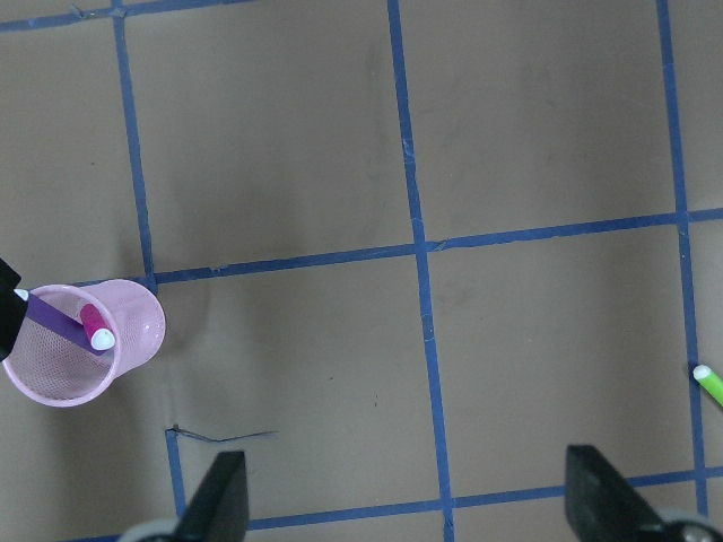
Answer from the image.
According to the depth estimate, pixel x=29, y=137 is 18.6 inches from the camera.
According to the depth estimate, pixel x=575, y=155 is 18.6 inches from the camera.
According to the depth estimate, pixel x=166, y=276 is 18.9 inches from the camera.
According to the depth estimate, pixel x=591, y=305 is 18.9 inches from the camera.
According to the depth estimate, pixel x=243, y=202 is 18.7 inches from the camera.
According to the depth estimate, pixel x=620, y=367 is 19.0 inches from the camera.
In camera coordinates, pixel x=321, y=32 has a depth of 18.4 inches.
